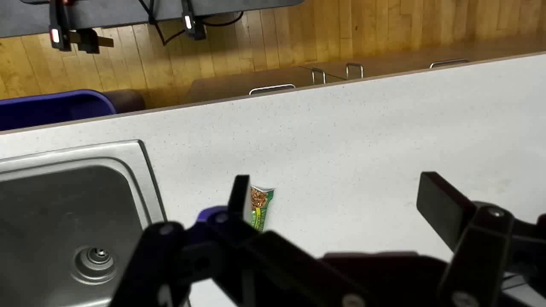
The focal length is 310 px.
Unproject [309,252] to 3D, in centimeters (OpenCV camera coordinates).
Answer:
(7.6, 23.1, 70.2)

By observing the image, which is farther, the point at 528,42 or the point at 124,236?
the point at 528,42

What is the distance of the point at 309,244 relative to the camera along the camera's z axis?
69.4cm

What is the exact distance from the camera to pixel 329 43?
142.7 centimetres

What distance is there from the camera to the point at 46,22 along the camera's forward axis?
0.501 m

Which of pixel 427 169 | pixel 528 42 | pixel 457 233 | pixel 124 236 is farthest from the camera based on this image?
pixel 528 42

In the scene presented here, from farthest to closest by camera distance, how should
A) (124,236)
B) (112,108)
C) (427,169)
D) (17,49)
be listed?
(17,49) → (112,108) → (124,236) → (427,169)

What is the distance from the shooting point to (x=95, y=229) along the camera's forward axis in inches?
28.66

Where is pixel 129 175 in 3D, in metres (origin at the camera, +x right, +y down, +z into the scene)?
(-0.268, 0.047, 0.571)

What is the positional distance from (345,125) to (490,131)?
34.4cm

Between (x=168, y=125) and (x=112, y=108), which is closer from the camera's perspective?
(x=168, y=125)

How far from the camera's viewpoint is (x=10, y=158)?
52.6cm

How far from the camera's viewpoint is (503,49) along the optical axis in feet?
4.208

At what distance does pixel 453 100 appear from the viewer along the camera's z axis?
0.646 meters

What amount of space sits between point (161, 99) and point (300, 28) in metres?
0.694

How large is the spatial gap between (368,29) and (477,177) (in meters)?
0.947

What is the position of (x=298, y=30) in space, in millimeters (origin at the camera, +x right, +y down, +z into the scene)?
(102, -529, 1383)

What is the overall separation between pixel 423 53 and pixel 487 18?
449mm

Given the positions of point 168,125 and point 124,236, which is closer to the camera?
point 168,125

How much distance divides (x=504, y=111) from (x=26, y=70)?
1636mm

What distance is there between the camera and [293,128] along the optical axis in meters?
0.601

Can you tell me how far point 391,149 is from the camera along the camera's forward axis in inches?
25.84

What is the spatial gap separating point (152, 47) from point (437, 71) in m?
1.129
